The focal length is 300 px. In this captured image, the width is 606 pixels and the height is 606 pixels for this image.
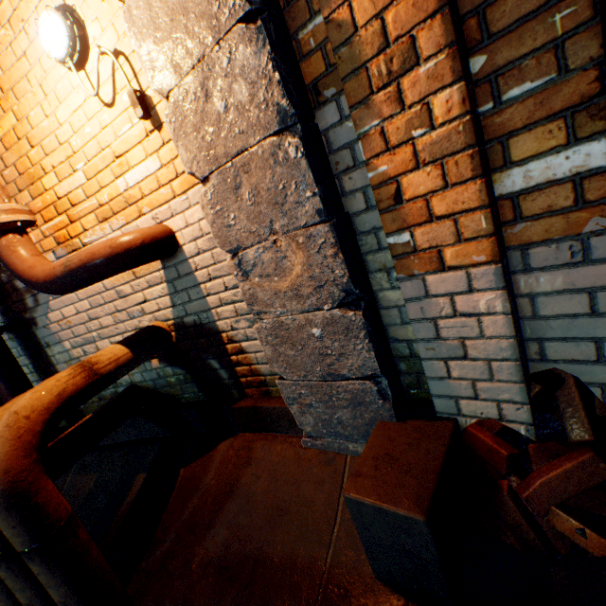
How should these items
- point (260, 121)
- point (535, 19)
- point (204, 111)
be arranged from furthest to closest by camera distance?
point (204, 111) → point (260, 121) → point (535, 19)

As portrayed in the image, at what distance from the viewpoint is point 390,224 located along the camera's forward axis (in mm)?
1168

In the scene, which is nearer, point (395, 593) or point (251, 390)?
point (395, 593)

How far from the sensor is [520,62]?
35.5 inches

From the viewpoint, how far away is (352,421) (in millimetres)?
1590

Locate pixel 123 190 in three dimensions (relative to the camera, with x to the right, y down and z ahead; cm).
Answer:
(-120, -75, 202)

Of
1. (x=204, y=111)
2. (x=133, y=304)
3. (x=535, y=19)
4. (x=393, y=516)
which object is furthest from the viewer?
(x=133, y=304)

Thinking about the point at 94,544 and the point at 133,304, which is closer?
the point at 94,544

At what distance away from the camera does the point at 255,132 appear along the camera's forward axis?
124cm

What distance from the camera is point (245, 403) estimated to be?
7.13 ft

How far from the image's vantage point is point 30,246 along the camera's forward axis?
2088 mm

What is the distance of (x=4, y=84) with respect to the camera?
6.75 ft

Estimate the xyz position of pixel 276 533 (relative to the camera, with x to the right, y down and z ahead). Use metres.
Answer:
(-0.15, 1.25, 1.64)

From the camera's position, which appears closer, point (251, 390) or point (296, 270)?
point (296, 270)

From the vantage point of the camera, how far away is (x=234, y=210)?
57.3 inches

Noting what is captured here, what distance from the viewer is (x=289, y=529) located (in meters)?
1.62

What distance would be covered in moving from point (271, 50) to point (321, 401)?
1.56 metres

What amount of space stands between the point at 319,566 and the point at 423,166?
1.78m

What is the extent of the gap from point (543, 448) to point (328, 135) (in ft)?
4.94

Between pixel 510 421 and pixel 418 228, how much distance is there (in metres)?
0.85

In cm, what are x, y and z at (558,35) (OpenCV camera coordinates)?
(71, -74, 84)

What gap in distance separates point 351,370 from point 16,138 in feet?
9.32

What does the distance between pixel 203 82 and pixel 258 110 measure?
304mm
